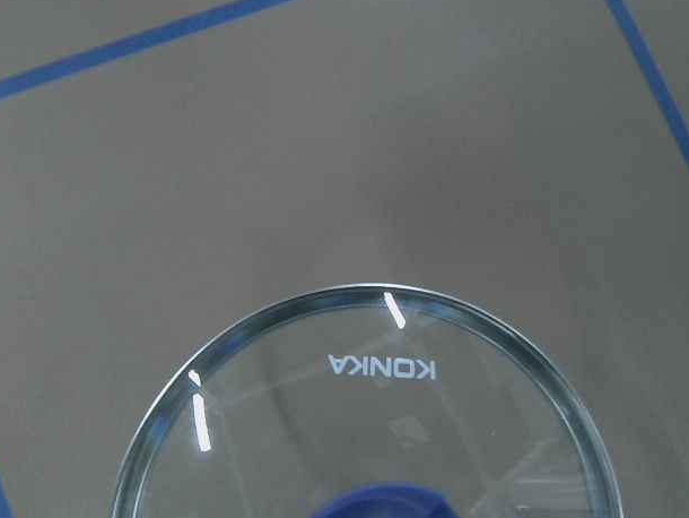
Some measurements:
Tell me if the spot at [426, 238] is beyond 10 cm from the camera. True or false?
True.
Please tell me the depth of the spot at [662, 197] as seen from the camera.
29.2 cm.
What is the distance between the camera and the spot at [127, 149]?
27.9 cm.
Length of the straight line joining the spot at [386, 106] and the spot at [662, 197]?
16.3 cm.
